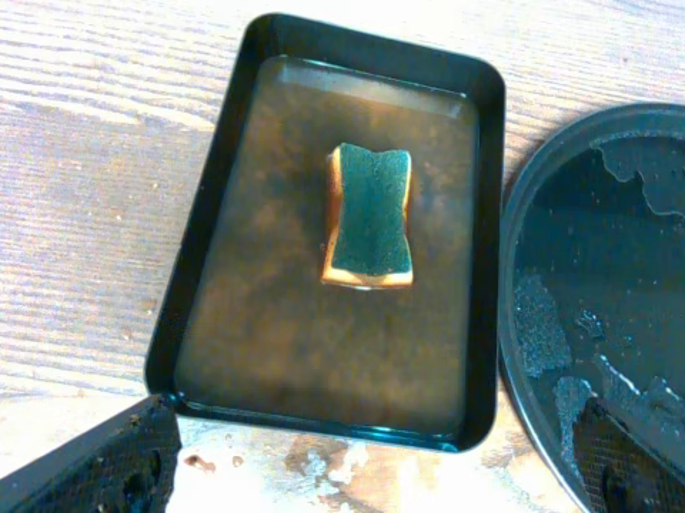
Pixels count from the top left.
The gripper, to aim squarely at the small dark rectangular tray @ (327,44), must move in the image up.
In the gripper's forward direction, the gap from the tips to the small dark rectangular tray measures thirty centimetres.
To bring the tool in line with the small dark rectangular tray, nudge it left.
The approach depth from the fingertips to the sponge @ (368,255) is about eighteen centimetres.
